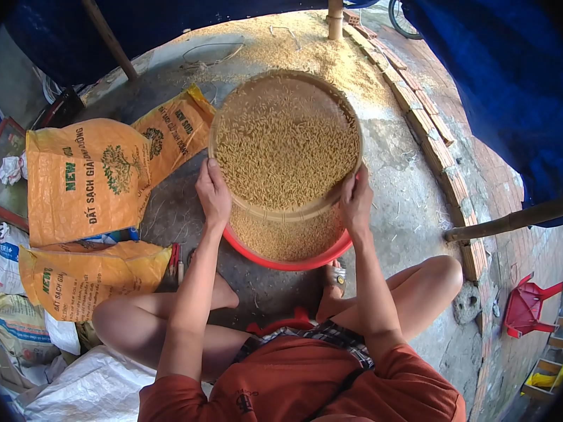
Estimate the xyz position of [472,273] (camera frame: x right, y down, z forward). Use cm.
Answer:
(81.5, 26.8, 61.7)

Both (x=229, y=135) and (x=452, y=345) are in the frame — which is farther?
(x=452, y=345)

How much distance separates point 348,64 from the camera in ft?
3.068

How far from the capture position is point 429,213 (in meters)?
0.758

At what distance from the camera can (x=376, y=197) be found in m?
0.770

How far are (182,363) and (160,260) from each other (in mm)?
464

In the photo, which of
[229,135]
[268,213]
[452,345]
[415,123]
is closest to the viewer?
[229,135]

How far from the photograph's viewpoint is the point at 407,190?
0.782 metres

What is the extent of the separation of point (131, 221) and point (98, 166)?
204 millimetres

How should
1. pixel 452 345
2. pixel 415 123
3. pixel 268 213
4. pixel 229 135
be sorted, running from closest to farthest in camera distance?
pixel 229 135 → pixel 268 213 → pixel 452 345 → pixel 415 123

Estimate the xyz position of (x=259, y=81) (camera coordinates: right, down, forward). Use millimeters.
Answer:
(-32, -192, 278)

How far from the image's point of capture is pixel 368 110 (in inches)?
35.14

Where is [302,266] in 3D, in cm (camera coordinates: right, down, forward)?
(5.4, 14.3, 54.4)

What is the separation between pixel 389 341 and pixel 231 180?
39.4 centimetres

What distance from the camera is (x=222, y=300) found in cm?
56.5

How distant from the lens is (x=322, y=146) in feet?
1.155

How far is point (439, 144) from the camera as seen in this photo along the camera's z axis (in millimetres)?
769

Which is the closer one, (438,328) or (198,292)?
(198,292)

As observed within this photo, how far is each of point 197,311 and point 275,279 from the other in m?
0.375

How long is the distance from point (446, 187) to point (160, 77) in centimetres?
157.5

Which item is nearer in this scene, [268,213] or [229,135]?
[229,135]

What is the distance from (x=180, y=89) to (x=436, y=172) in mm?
1299

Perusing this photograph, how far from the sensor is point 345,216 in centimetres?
37.0
